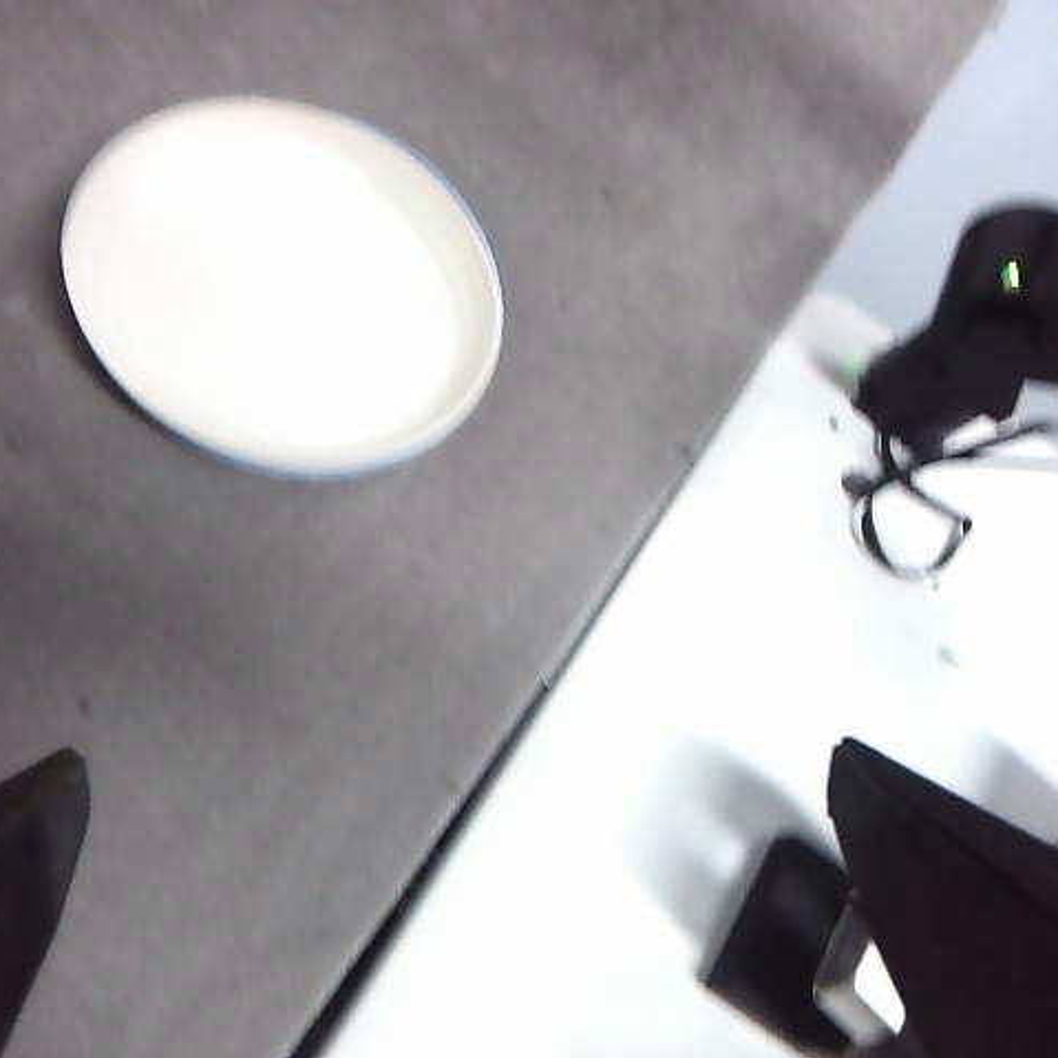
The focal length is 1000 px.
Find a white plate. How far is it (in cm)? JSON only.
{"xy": [283, 279], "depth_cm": 49.8}
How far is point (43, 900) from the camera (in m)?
0.110
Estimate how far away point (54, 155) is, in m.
0.497
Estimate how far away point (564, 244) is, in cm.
56.1
